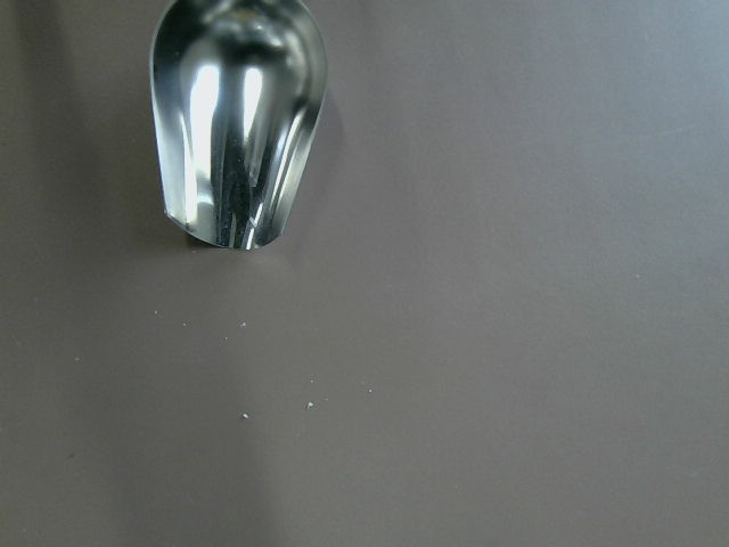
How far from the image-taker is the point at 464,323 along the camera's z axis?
32.9cm

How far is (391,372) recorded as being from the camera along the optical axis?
1.069 feet

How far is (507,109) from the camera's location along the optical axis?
0.334 meters

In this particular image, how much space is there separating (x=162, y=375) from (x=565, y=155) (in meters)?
0.286

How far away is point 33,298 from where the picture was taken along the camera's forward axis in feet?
1.041

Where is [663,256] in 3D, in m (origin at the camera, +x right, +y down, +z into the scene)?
(0.190, -0.009, 0.336)

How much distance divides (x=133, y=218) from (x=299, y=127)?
0.380ft

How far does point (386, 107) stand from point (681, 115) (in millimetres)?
191

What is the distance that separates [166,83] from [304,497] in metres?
0.257

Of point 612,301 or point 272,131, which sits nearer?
point 272,131

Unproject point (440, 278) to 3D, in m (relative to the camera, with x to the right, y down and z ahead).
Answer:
(0.046, 0.004, 0.329)

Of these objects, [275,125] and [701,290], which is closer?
[275,125]

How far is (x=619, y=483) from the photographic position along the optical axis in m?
0.330

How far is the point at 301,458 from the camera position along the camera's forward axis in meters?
0.322

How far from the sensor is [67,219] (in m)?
0.320

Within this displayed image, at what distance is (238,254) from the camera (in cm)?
32.4

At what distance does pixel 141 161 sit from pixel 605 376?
31.8 cm

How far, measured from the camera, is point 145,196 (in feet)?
1.057

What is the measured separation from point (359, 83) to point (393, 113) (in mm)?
28

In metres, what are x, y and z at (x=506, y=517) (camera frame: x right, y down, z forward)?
(0.087, 0.153, 0.326)

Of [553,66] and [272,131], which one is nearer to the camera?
[272,131]
